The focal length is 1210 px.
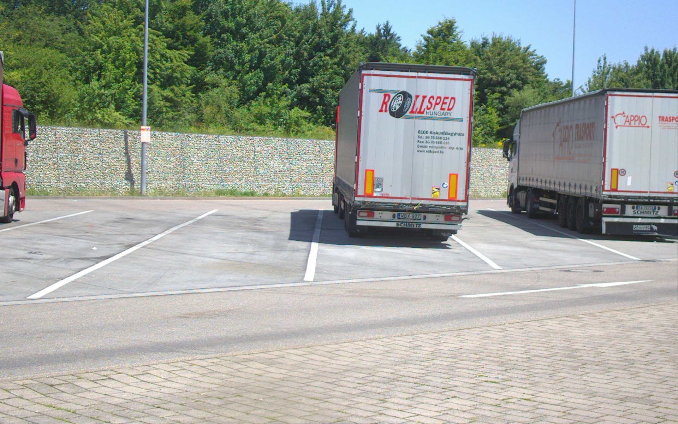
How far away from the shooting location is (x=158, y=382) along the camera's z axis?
823cm

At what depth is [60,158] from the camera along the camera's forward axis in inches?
1805

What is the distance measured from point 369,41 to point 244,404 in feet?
187

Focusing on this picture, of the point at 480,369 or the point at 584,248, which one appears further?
the point at 584,248

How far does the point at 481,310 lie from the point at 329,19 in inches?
1879

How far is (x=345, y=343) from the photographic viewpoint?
37.3 ft

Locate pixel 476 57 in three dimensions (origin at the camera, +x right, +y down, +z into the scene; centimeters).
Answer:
(818, -872, 7070)

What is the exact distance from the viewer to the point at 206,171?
5077 cm

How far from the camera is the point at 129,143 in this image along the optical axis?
158 ft

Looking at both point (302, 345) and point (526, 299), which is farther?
point (526, 299)

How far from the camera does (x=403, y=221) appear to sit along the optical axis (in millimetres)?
29664

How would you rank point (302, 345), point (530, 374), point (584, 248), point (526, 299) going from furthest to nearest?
point (584, 248) → point (526, 299) → point (302, 345) → point (530, 374)

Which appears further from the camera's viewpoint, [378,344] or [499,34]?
[499,34]

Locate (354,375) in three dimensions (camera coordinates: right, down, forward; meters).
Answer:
(0.13, 1.20, 8.73)

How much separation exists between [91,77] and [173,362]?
1711 inches

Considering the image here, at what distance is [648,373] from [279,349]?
327 centimetres

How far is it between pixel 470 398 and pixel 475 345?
8.05 feet

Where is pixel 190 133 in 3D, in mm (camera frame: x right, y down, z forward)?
(-6118, -3091, 50470)

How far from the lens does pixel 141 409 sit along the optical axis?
7.32 m

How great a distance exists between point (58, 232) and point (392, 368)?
18703 millimetres

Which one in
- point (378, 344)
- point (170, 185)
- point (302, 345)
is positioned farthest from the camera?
point (170, 185)

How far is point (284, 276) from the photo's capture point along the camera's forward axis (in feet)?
63.9

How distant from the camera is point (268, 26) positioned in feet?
191
